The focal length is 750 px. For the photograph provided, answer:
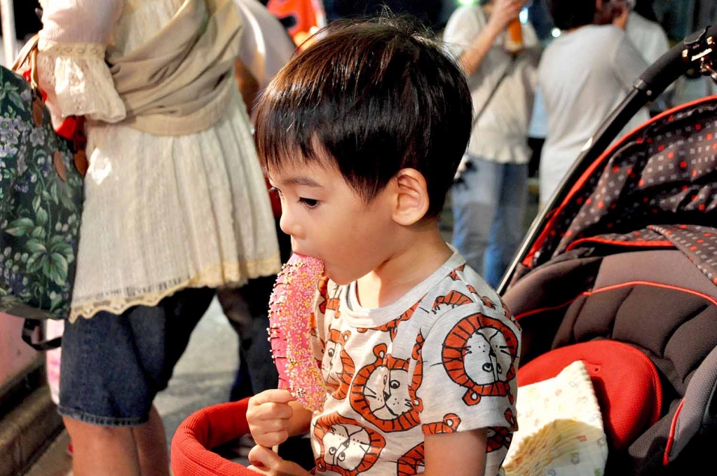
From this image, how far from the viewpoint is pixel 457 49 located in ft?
8.22

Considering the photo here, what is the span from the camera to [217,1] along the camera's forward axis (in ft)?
5.00

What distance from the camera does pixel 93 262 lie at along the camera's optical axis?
137 centimetres

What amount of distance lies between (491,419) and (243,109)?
0.97 m

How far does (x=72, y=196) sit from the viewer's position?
1.36 meters

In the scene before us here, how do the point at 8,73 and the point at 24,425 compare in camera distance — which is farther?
the point at 24,425

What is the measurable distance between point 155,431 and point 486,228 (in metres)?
1.47

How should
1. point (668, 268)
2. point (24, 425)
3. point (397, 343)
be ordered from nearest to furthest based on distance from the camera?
point (397, 343)
point (668, 268)
point (24, 425)

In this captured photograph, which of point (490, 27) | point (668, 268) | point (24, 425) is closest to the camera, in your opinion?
point (668, 268)

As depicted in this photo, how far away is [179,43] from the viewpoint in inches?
54.4

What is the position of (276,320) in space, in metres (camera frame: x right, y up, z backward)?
(-0.12, -0.12, -1.06)

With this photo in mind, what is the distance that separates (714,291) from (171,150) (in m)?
0.96

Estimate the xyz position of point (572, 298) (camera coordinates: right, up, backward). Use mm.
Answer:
(379, -107, -1327)

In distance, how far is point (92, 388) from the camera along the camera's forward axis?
1405 millimetres

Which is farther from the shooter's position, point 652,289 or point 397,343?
point 652,289

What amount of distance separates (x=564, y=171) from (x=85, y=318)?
1.62m

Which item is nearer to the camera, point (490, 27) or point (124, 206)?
point (124, 206)

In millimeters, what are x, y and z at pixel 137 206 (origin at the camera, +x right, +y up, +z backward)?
(-403, 58, -1371)

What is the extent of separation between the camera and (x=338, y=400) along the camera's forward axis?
3.32 ft

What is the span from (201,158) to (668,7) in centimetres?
298

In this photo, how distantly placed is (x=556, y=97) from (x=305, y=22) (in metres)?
1.07

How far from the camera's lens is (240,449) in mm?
1977

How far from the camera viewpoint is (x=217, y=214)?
4.79 feet
